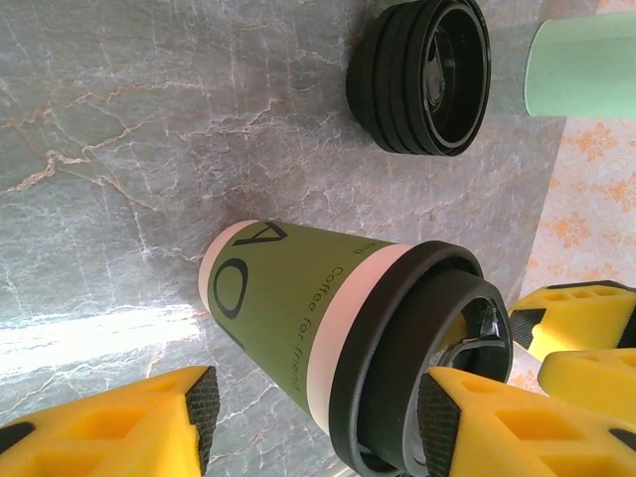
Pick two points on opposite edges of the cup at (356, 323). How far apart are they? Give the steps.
Real span ≈ 7.8 cm
Edges: (284, 390), (445, 243)
Span in the image = √((445 - 284)² + (390 - 243)²) = 218 px
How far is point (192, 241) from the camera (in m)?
0.195
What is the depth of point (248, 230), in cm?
19.4
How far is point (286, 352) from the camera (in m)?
0.137
